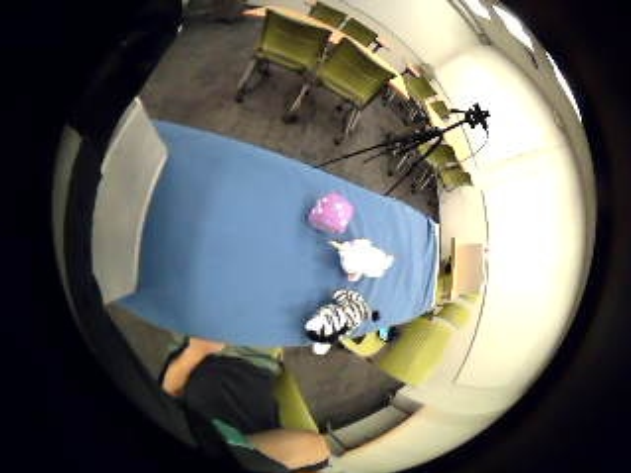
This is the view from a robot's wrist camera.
Operator: Please estimate how far the surface at [396, 305] lies from the surface at [264, 327]. Tell me briefly.
Robot: Just about 18.5in.
Operator: Estimate the real-world distance between the surface at [266, 135] and the surface at [277, 125]. Tell me briefly.
Robot: Roughly 6.2in in a straight line.
Operator: What is the depth value of the surface at [277, 125]? Answer in a sentence.
Robot: I'd say 41.4in.
Operator: Determine whether the surface at [264, 327] is located at a distance greater than 20in from the camera.
Robot: no
